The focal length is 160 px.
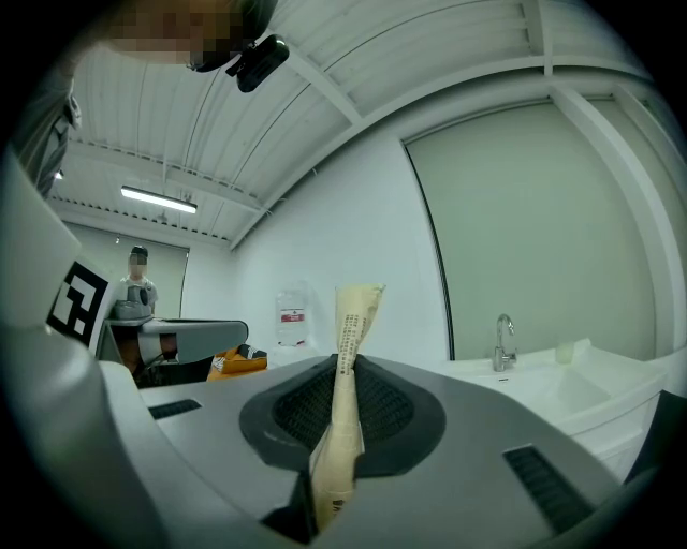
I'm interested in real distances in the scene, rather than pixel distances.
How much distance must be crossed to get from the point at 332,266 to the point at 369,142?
128.5cm

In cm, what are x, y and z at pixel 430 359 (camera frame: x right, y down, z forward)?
(44.9, 44.7, 73.3)

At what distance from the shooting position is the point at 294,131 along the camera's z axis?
1365mm

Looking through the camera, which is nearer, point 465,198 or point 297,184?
point 465,198

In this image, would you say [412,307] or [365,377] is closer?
[365,377]

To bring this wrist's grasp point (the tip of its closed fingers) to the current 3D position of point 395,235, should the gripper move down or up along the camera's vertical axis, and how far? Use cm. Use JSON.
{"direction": "up", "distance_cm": 30.7}

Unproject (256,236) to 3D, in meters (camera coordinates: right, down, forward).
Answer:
(-1.672, -0.717, 2.772)

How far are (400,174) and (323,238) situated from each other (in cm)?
84.4

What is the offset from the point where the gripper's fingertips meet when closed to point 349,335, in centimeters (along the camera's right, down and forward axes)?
(1.0, -1.3, -0.3)

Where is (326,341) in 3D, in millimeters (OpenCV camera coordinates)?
(-145, 533, 1227)

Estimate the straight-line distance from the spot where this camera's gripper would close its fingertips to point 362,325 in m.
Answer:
0.026

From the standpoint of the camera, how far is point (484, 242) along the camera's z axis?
792 millimetres

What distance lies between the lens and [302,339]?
129.2 cm

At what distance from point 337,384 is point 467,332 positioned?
100.7cm

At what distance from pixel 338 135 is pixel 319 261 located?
127.2cm

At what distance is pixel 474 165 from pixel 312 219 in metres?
1.522

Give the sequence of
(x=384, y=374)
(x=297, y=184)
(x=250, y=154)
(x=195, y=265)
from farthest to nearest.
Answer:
(x=195, y=265), (x=297, y=184), (x=250, y=154), (x=384, y=374)

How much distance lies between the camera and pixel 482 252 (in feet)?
2.607

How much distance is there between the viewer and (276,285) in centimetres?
191.1

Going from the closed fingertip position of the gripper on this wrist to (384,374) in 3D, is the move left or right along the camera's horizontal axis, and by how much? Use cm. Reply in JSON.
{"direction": "right", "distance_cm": 2.7}

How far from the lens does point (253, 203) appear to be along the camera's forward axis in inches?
90.00

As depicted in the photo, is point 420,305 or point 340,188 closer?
point 420,305

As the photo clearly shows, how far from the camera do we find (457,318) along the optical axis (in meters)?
0.818

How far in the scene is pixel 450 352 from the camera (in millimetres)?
754

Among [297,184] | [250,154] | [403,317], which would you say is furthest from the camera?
[297,184]

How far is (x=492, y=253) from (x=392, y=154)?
1.053 metres

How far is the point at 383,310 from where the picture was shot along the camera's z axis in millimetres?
969
